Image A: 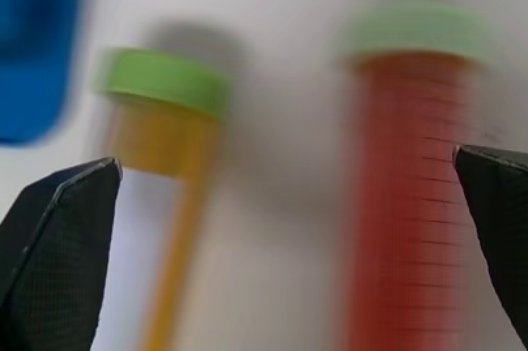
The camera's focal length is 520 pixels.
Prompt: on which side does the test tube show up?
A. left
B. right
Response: B. right

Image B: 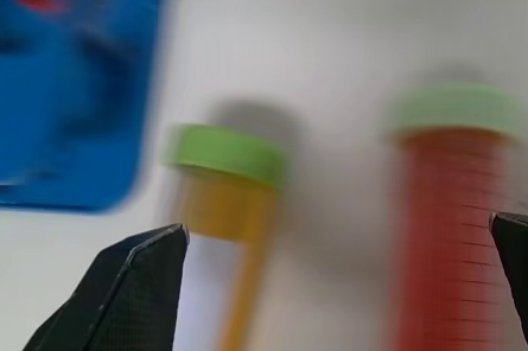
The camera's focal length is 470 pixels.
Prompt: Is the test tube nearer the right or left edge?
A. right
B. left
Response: A. right

